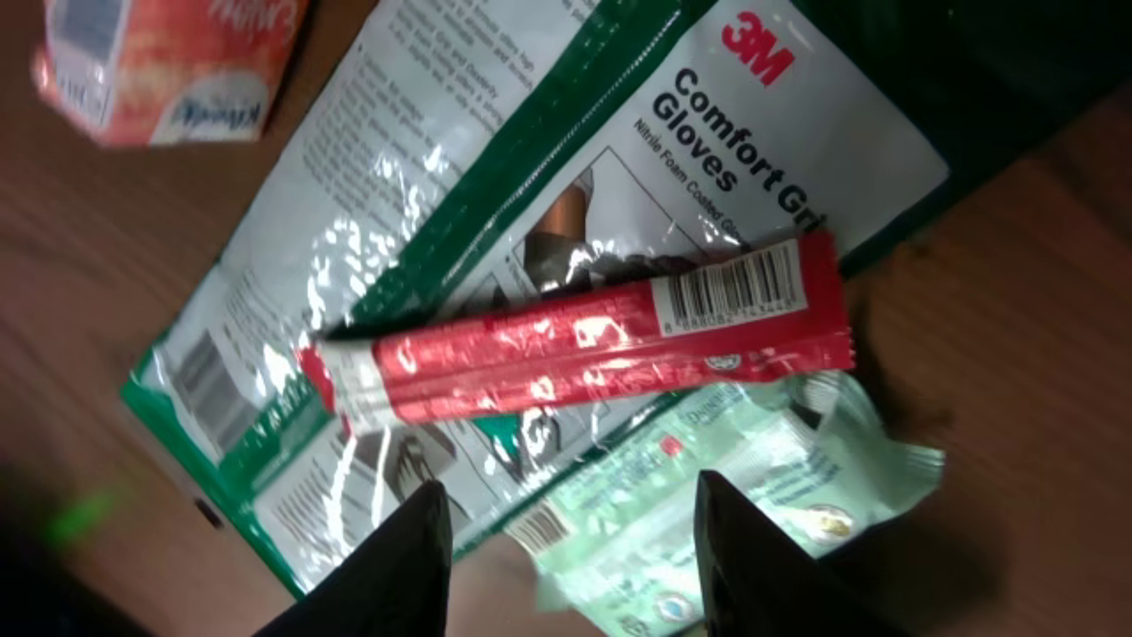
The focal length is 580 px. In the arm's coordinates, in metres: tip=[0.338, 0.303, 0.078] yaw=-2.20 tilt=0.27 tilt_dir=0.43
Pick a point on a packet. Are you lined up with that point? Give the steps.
Packet: at (154, 69)
Spot straight below the gripper: (611, 393)
Error right in the picture ≈ -0.109 m
Error up in the picture ≈ 0.077 m
Picture right, in the arm's axes = (cos(yaw), sin(yaw)) = (cos(-2.20), sin(-2.20)) = (-0.589, -0.808)
Picture up, in the arm's axes = (-sin(yaw), cos(yaw)) = (0.808, -0.589)
Move = error right · picture right + error up · picture up = -0.109 · (-0.589, -0.808) + 0.077 · (0.808, -0.589) = (0.126, 0.043) m
Target = tip + move = (0.338, 0.303) + (0.126, 0.043) = (0.464, 0.346) m
Length of the move = √(0.126² + 0.043²) = 0.133 m
Lined up (within 0.02 m)? 0.133 ≥ 0.02, so no
